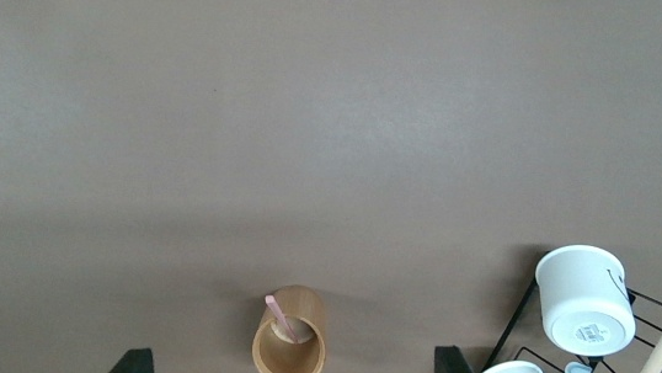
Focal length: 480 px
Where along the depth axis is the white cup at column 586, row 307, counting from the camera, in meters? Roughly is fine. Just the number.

0.49

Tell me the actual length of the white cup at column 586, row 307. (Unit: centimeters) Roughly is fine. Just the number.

12

